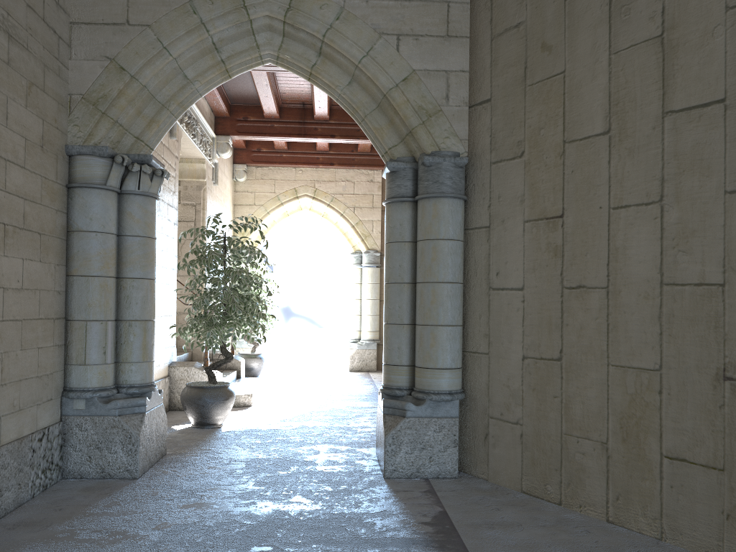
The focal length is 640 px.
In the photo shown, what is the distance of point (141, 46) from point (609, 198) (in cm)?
250

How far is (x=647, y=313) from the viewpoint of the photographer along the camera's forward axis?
2603mm

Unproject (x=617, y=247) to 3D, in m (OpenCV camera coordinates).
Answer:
(1.07, -0.25, 2.73)

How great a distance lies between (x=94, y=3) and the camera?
132 inches

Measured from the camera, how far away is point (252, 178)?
9157mm

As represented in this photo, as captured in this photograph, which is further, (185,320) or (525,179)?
(185,320)

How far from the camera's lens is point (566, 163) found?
9.77 feet

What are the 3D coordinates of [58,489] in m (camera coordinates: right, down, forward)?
(-1.51, 0.90, 3.11)

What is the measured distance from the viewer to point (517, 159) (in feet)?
10.6

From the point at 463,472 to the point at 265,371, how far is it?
5.89 m

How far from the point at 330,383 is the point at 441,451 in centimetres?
439

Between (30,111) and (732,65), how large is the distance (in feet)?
9.65

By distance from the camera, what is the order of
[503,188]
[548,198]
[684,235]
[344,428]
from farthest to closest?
1. [344,428]
2. [503,188]
3. [548,198]
4. [684,235]

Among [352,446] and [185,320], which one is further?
[185,320]

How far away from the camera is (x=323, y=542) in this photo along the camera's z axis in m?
2.46

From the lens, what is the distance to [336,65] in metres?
3.57

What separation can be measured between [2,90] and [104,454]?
70.9 inches

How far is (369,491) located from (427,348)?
81 cm

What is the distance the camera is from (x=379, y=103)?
11.7 ft

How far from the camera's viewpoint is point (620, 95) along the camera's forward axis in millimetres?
2730

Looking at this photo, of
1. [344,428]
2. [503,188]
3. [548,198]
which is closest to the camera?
[548,198]

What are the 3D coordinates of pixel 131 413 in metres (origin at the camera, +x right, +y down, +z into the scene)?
(-1.26, 0.57, 3.39)
